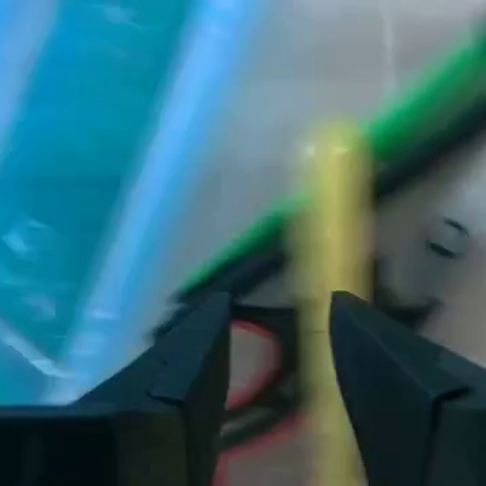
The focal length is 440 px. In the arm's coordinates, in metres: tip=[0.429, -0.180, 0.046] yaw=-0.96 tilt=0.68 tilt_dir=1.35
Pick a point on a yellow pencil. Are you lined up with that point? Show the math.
Yellow pencil: pixel (331, 230)
Where the gripper would land if lowered vertically: (350, 312)
Error right in the image ≈ 0.003 m
Error up in the image ≈ 0.025 m
Image right, in the arm's axes = (cos(yaw), sin(yaw)) = (cos(-0.96), sin(-0.96)) = (0.574, -0.819)
Image up, in the arm's axes = (-sin(yaw), cos(yaw)) = (0.819, 0.574)
Move = error right × image right + error up × image up = 0.003 × (0.574, -0.819) + 0.025 × (0.819, 0.574) = (0.022, 0.012) m
New position = tip + move = (0.429, -0.180) + (0.022, 0.012) = (0.451, -0.168) m
Length of the move = √(0.022² + 0.012²) = 0.025 m
Lined up (within 0.02 m)? 0.025 ≥ 0.02, so no
